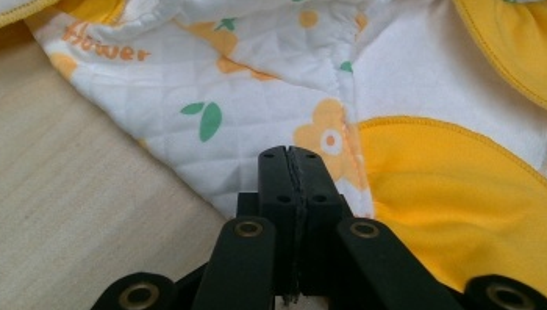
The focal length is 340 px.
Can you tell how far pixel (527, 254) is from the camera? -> 9.9 cm from the camera.
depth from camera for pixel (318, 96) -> Approximately 11.0 cm.
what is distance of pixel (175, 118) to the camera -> It's about 9.8 cm away.
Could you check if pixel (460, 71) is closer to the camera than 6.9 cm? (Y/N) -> N
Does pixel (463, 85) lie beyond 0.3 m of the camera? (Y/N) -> N
